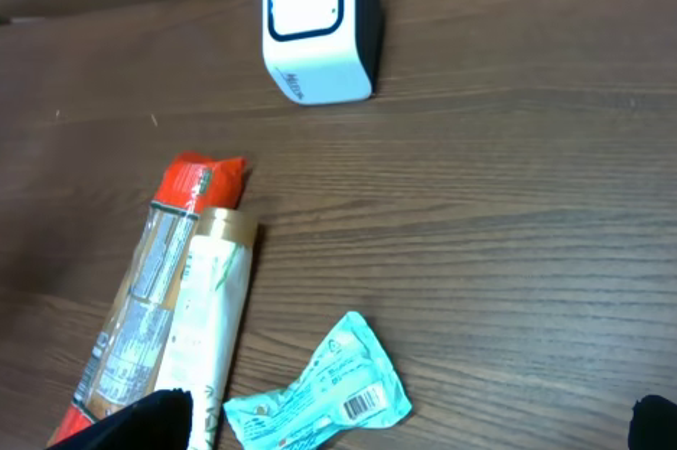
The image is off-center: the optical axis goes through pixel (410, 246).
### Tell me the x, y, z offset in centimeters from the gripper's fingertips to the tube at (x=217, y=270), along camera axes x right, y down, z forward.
(-15.4, -1.5, 27.9)

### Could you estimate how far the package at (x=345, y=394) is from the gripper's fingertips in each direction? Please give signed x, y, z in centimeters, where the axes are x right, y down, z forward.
(-4.3, 6.6, 22.2)

